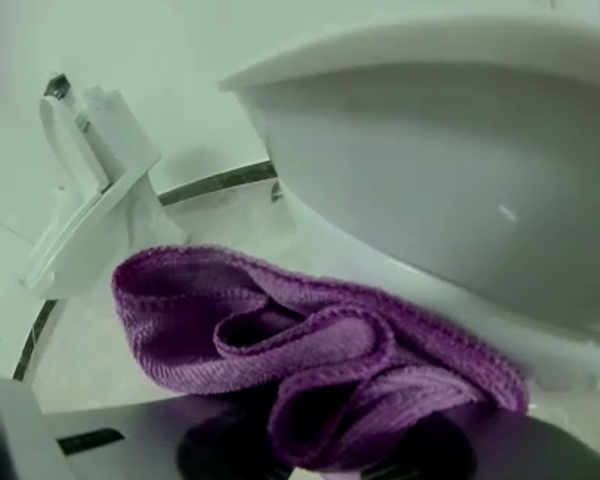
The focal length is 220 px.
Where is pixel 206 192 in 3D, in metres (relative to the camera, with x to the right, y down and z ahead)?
(-0.596, -0.304, 1.388)

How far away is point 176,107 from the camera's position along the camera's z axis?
0.98 metres

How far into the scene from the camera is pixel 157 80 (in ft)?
2.90

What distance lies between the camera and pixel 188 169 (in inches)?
50.45

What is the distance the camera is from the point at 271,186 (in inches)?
44.76

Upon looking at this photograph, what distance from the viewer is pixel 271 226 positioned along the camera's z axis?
901 millimetres

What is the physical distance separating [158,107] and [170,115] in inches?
3.24

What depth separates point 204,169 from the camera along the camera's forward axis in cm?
125.6

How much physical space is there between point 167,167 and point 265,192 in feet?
2.37

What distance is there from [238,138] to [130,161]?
1.634ft

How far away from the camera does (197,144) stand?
1.13m

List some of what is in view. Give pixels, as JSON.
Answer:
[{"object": "bunched purple cloth", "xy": [311, 358]}]

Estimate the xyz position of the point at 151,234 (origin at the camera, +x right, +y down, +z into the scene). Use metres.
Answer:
(-0.688, -0.038, 0.960)

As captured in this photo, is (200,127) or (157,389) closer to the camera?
(157,389)

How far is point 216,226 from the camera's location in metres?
1.06

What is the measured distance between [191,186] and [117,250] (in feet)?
2.38
